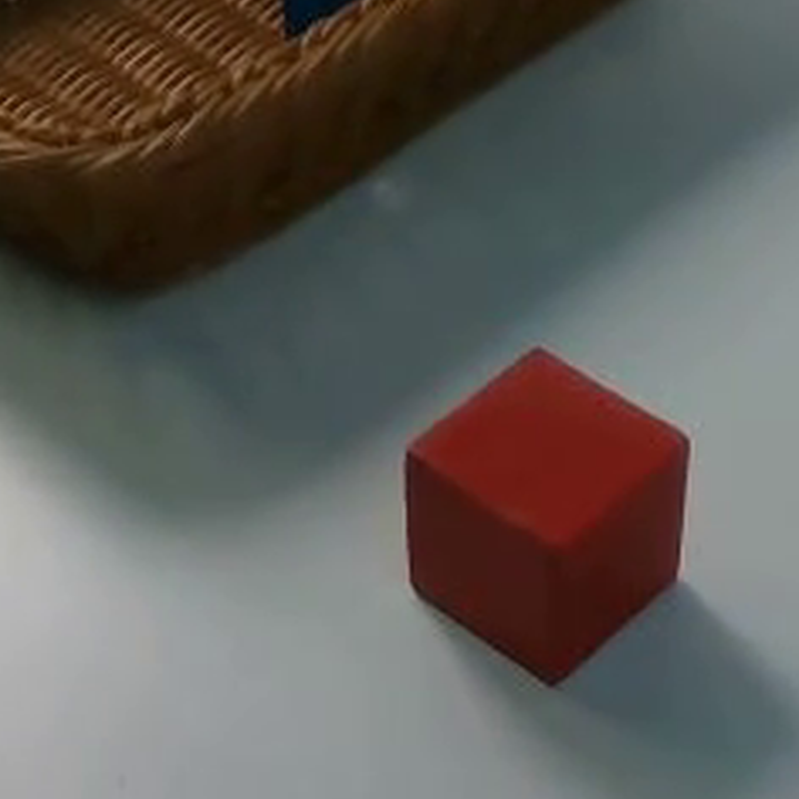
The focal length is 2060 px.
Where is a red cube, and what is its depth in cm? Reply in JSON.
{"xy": [550, 492], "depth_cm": 47.7}
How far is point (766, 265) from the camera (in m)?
0.609
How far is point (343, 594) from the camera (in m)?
0.529
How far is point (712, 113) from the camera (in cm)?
66.1
